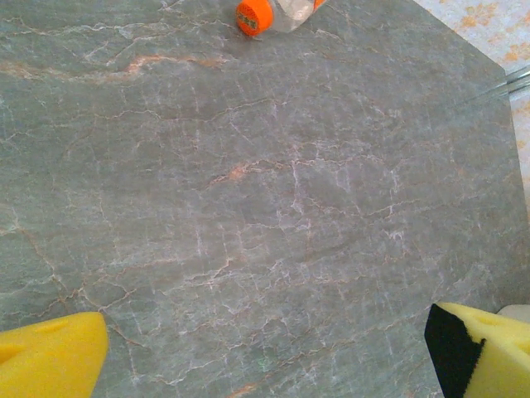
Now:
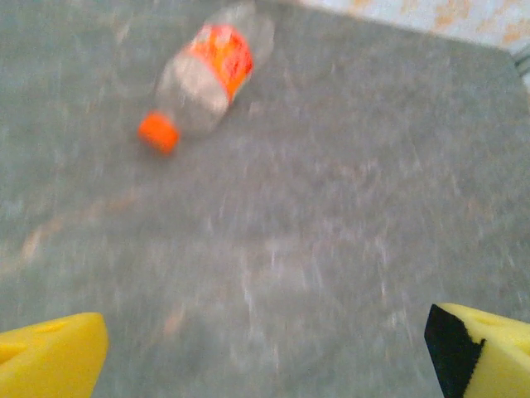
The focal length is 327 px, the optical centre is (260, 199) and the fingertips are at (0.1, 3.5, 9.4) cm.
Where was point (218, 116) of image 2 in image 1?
[299, 22]
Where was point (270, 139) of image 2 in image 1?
[328, 61]
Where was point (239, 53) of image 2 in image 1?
out of view
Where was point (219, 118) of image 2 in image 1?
[300, 24]
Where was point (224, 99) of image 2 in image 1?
[310, 6]
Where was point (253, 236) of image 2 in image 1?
[306, 132]
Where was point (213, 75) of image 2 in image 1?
out of view
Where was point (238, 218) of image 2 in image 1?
[295, 114]
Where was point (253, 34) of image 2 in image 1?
out of view
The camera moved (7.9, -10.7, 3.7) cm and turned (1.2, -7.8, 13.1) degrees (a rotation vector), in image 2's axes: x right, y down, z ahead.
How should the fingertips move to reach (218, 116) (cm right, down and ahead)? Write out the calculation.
Match in image 1: (299, 22)
Lens distortion: small
With the camera's turn undone = (299, 22) rotated by (-1.2, 7.8, -13.1) degrees = (303, 18)
Disparity in y = 18 − 116 = -98 px
Pixels from centre = 18 − 199 = -181 px
Depth = (focal length × move down − pixels from centre × move ahead) ÷ disparity = (327 × (-10.7) − (-181) × 3.7) ÷ (-98) = (-3498.9 − (-669.7)) ÷ (-98) = -2829.2 ÷ (-98) = 28.9 cm
Right of the camera = (x − centre x) × depth ÷ focal length = (218 − 260) × 28.9 ÷ 327 = -3.7 cm
Down from the camera = (y − centre y) × depth ÷ focal length = (116 − 199) × 28.9 ÷ 327 = -7.3 cm
Offset = (right, down, depth) − fingertips = (-3.7, -7.3, 28.9) − (0.1, 3.5, 9.4) = (-3.8, -10.8, 19.5) cm
Would the fingertips close on that exact spot? no
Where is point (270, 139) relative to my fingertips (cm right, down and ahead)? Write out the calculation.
Match in image 1: (328, 61)
Lens distortion: small
With the camera's turn undone = (328, 61) rotated by (-1.2, 7.8, -13.1) degrees = (341, 48)
Disparity in y = 48 − 139 = -91 px
Pixels from centre = 48 − 199 = -151 px
Depth = (focal length × move down − pixels from centre × move ahead) ÷ disparity = (327 × (-10.7) − (-151) × 3.7) ÷ (-91) = (-3498.9 − (-558.7)) ÷ (-91) = -2940.2 ÷ (-91) = 32.3 cm
Right of the camera = (x − centre x) × depth ÷ focal length = (270 − 260) × 32.3 ÷ 327 = 1.0 cm
Down from the camera = (y − centre y) × depth ÷ focal length = (139 − 199) × 32.3 ÷ 327 = -5.9 cm
Offset = (right, down, depth) − fingertips = (1.0, -5.9, 32.3) − (0.1, 3.5, 9.4) = (0.9, -9.4, 22.9) cm
Would the fingertips close on that exact spot? no
